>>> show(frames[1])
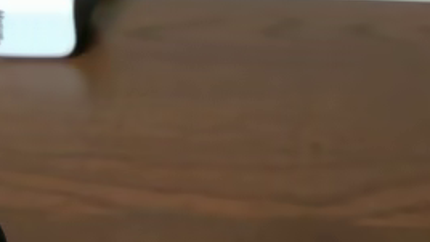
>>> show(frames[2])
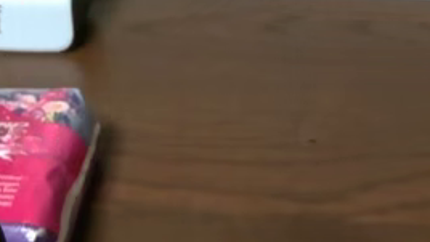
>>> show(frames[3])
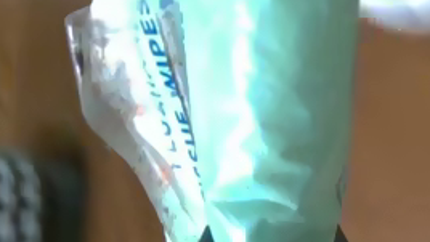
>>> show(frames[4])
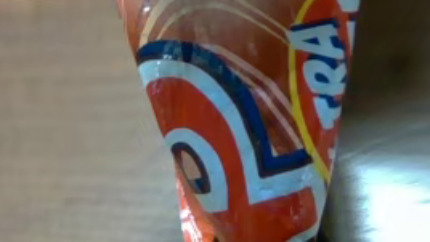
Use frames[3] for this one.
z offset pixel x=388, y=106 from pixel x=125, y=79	82 millimetres
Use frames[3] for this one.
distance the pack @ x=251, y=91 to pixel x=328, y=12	15 millimetres
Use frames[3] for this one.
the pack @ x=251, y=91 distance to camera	70 millimetres
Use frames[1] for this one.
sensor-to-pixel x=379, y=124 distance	401 millimetres
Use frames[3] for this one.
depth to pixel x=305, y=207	71 millimetres
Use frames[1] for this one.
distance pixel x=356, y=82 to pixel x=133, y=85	194 millimetres
